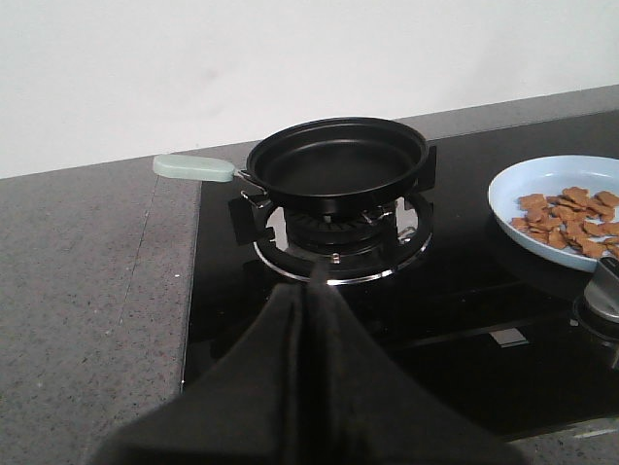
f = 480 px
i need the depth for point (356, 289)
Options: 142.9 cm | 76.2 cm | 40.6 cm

40.6 cm

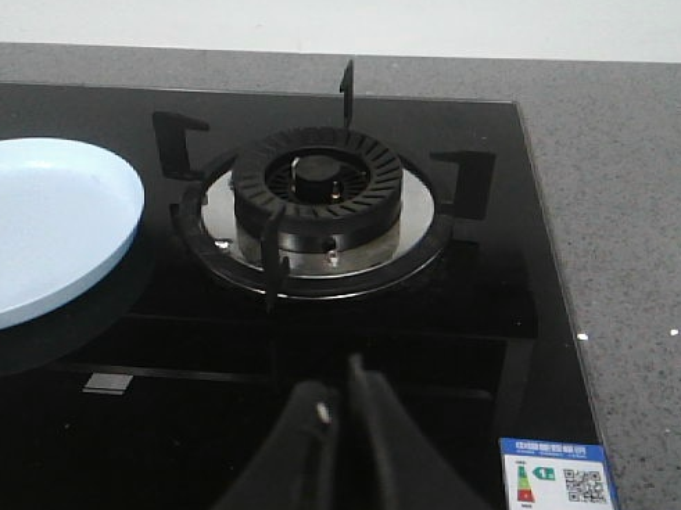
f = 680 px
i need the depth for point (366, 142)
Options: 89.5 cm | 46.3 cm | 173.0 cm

46.3 cm

